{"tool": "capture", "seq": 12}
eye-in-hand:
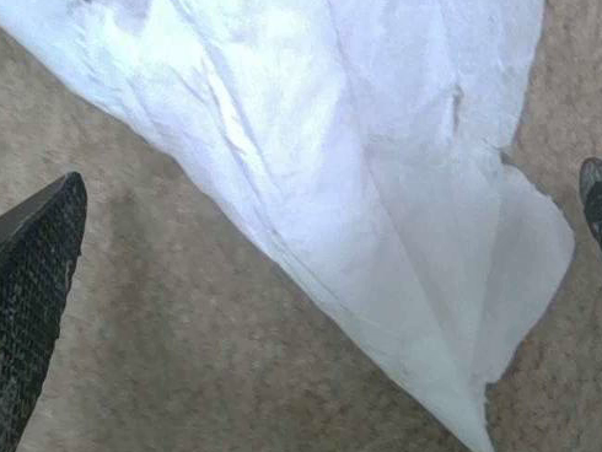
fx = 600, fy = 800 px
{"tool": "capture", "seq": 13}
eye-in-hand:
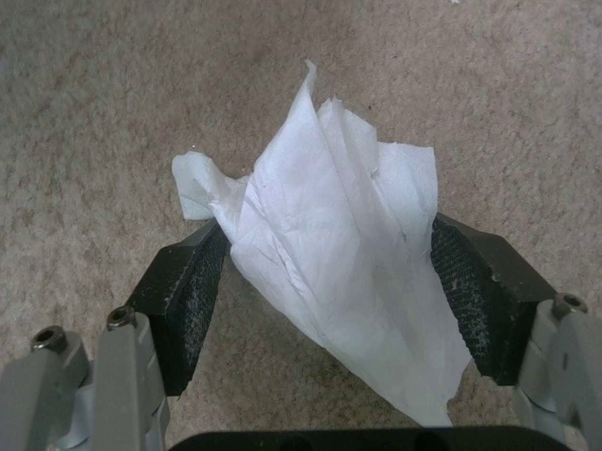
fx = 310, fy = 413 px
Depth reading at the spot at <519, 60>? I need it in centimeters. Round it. 15
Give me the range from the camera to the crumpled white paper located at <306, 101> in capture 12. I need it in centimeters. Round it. 13
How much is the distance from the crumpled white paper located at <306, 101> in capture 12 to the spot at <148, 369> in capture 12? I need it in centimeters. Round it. 7
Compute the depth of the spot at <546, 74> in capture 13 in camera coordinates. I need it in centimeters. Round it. 15
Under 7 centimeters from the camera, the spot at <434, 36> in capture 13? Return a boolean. false
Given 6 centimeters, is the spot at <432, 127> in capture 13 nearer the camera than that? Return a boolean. false
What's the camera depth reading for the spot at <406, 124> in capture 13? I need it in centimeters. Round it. 15
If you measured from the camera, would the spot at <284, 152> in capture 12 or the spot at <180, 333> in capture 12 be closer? spot at <284, 152> in capture 12
